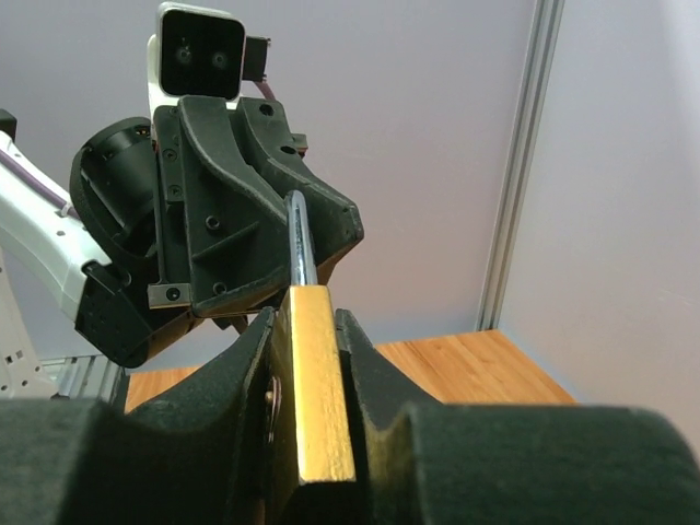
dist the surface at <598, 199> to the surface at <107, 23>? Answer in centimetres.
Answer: Roughly 74.6 cm
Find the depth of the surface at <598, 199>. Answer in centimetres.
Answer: Roughly 71.9 cm
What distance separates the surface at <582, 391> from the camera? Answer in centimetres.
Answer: Roughly 77.4 cm
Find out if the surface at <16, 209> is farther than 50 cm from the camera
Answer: No
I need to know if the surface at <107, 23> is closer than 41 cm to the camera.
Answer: No
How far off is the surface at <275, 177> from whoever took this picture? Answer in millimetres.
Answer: Roughly 192 mm
